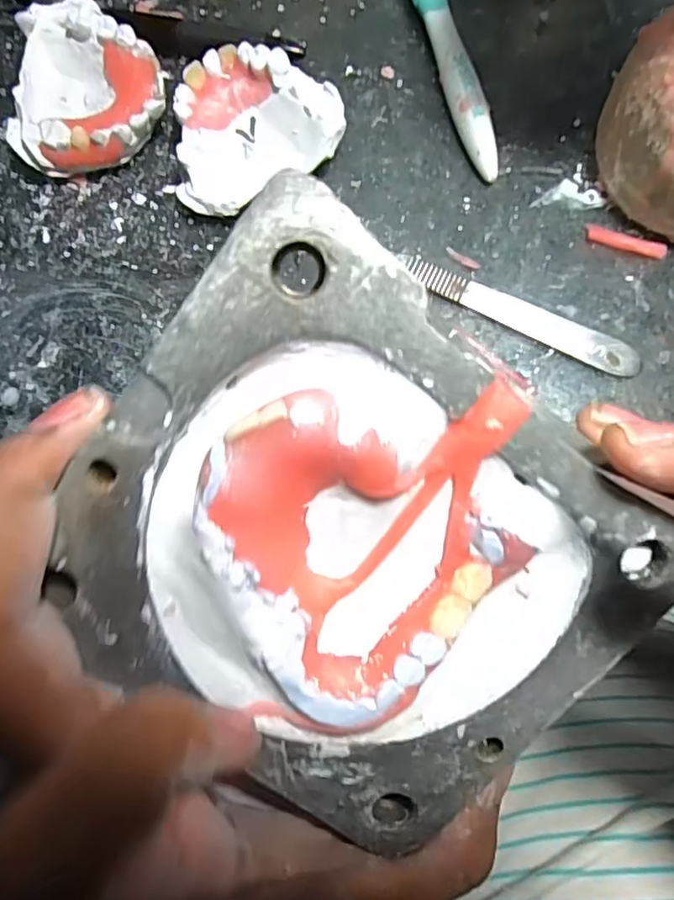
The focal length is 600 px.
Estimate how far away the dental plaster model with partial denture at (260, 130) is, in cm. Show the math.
Endpoints: (230, 44), (230, 216)
Physical size ≈ 6.6 cm
Size in the image = 216 - 44 = 172 px
Depth = focal length · physical size / size in the image = 600 · 6.6 / 172 = 23.0 cm
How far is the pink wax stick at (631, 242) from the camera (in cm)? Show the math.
Endpoints: (585, 231), (667, 254)
Physical size ≈ 3.2 cm
Size in the image = √((667 - 585)² + (254 - 231)²) = 85 px
Depth = focal length · physical size / size in the image = 600 · 3.2 / 85 = 22.6 cm
